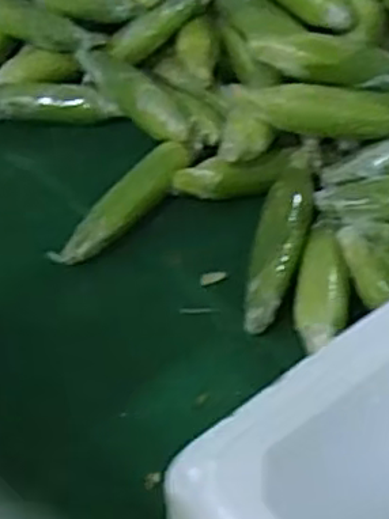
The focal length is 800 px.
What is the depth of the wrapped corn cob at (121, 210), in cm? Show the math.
Endpoints: (58, 263), (185, 145)
Actual size ≈ 20.6 cm
Size in the image = sqrt((185 - 58)^2 + (263 - 145)^2) = 173 px
Distance from the camera = focal length * actual size / size in the image = 800 * 20.6 / 173 = 95.3 cm
